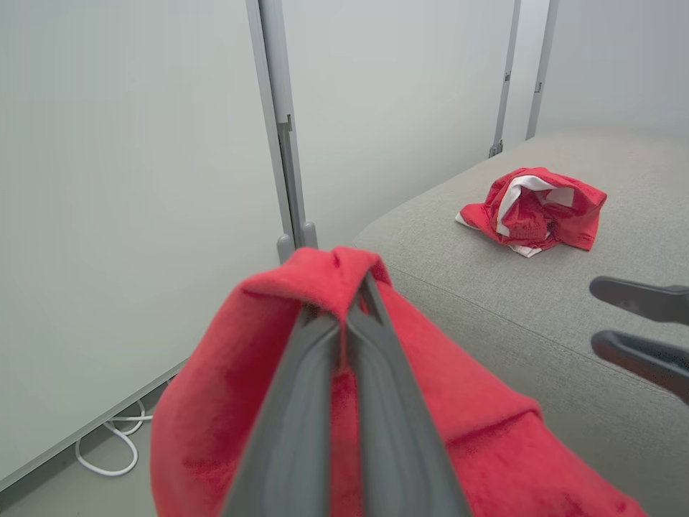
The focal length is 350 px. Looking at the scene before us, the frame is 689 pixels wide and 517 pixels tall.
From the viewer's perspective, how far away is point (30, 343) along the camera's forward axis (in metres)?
0.527

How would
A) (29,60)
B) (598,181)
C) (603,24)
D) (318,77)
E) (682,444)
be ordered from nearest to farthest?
(682,444) < (29,60) < (598,181) < (318,77) < (603,24)

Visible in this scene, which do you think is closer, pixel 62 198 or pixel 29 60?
pixel 29 60

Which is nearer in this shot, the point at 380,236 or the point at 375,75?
the point at 380,236

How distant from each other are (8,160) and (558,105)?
5.200 feet

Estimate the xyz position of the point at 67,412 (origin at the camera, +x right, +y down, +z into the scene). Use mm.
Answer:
(-478, 267, 601)

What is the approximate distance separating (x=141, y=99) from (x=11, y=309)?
362mm

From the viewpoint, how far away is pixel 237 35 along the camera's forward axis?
0.602 m

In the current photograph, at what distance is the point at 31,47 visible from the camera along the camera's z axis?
1.374 ft

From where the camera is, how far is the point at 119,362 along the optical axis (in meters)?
0.642

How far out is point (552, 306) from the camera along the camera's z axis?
0.400 meters

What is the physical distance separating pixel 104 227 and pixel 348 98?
1.926 feet

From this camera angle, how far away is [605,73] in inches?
43.89

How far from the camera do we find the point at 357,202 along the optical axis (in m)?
0.996

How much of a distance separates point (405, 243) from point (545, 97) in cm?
119.5

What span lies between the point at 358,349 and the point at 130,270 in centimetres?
64.5

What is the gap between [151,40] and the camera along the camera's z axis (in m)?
0.513

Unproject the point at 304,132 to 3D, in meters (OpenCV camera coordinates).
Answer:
(-0.088, -0.284, 0.780)

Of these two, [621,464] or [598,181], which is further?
[598,181]

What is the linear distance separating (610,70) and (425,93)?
0.659 m

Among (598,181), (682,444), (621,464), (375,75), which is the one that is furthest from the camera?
(375,75)

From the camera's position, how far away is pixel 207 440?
0.323 feet

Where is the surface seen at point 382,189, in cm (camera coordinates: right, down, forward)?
(11.7, -21.2, 106.0)
